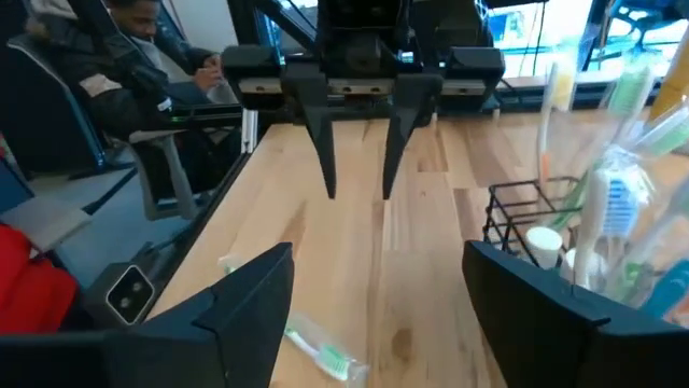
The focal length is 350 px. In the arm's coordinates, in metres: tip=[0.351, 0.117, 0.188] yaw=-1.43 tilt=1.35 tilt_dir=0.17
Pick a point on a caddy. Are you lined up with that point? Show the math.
Caddy: pixel (554, 231)
Spot straight below the gripper: below the image
Offset right in the image ≈ 0.117 m
Offset up in the image ≈ 0.103 m
Image right, in the arm's axes = (cos(yaw), sin(yaw)) = (cos(-1.43), sin(-1.43)) = (0.140, -0.990)
Image up, in the arm's axes = (-sin(yaw), cos(yaw)) = (0.990, 0.140)
Move = offset right * image right + offset up * image up = 0.117 * (0.140, -0.990) + 0.103 * (0.990, 0.140) = (0.118, -0.101) m
Target = tip + move = (0.351, 0.117) + (0.118, -0.101) = (0.469, 0.016) m
Distance to move = sqrt(0.118^2 + (-0.101)^2) = 0.155 m
Lined up (within 0.02 m)? 0.155 >= 0.02, so no
